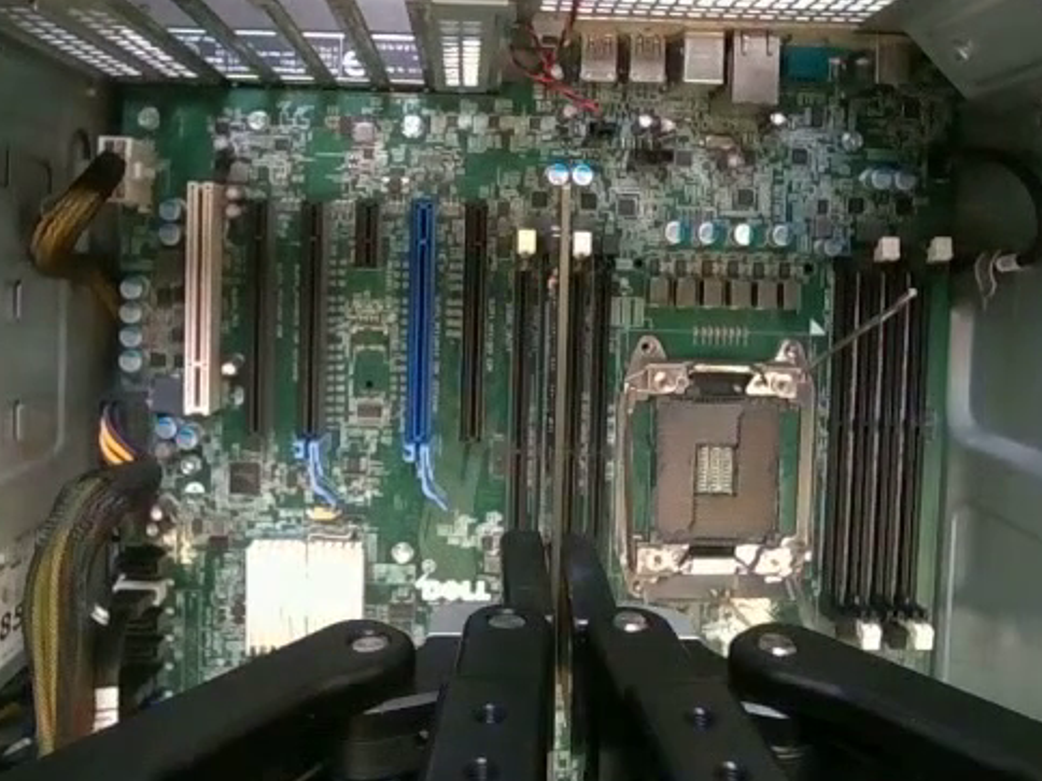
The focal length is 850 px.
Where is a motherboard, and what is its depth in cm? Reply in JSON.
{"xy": [431, 321], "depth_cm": 32.2}
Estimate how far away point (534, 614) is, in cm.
11.2
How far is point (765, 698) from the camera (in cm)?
9.6
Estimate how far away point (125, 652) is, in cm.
31.5
